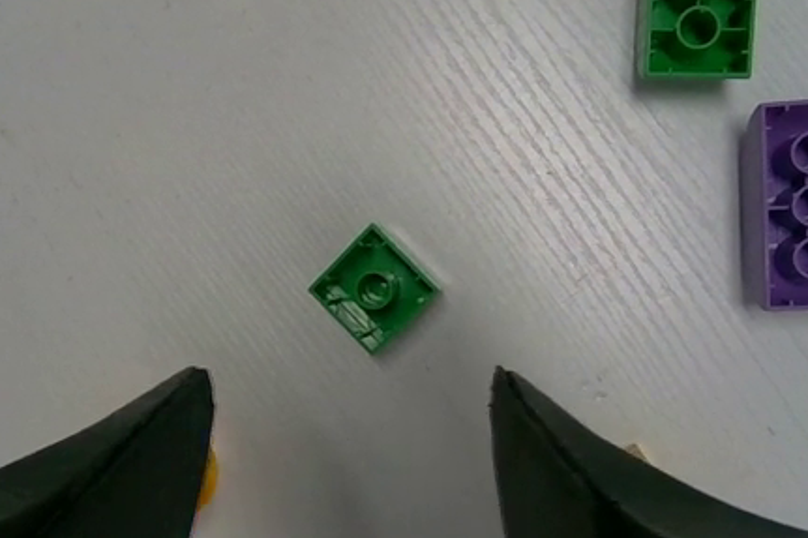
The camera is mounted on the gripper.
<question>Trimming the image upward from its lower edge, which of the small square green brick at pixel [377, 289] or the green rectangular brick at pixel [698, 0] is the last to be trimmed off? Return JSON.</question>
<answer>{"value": "the green rectangular brick"}</answer>
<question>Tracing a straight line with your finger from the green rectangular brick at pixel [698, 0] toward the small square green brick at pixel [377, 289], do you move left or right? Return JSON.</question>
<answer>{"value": "left"}</answer>
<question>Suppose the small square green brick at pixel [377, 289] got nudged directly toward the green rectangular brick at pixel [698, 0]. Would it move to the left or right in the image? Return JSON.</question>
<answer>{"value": "right"}</answer>
